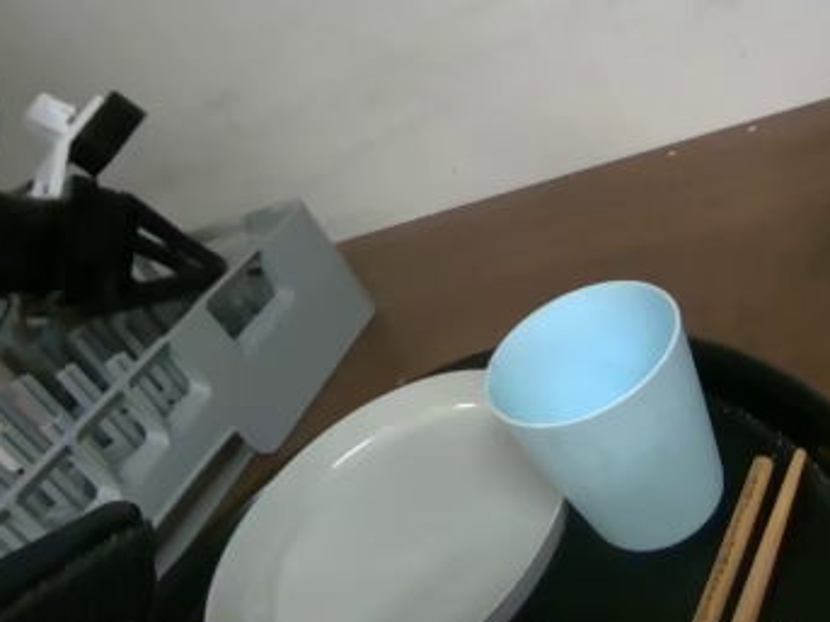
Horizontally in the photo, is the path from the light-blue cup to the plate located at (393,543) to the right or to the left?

Left

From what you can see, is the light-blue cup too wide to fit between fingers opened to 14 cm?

No

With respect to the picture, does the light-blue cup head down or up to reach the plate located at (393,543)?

Down

